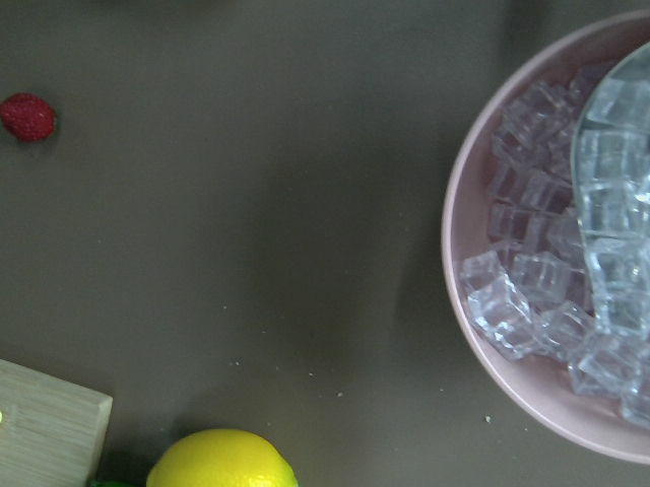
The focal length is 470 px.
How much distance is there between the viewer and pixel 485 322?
24.6 centimetres

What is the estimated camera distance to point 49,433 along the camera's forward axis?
33.1 cm

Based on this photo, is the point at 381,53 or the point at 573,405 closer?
the point at 573,405

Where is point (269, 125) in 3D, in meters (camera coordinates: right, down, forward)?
(-0.039, -0.080, 0.321)

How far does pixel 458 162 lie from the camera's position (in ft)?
0.699

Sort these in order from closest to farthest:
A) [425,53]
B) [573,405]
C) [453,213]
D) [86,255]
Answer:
[453,213], [573,405], [425,53], [86,255]

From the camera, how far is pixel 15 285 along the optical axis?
0.343m

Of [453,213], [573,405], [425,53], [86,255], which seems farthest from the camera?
[86,255]

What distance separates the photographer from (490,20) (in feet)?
0.998

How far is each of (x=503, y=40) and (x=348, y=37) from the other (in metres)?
0.100

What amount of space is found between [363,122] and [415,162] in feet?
0.146

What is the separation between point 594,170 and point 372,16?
0.577ft

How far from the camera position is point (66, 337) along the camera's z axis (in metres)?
0.342

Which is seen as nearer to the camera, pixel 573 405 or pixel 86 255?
pixel 573 405

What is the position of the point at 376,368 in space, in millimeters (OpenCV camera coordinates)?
(34, 87, 322)

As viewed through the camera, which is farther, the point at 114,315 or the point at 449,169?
the point at 114,315

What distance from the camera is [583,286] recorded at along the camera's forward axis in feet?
0.797

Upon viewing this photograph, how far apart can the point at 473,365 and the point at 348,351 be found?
84 mm

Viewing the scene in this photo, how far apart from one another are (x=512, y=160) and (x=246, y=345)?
21.0 centimetres

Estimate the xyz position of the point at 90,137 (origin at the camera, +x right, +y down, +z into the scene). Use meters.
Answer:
(-0.167, -0.074, 0.332)

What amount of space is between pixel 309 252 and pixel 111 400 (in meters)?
0.179

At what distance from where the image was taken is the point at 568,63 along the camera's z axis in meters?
0.225

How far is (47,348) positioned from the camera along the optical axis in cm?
34.3
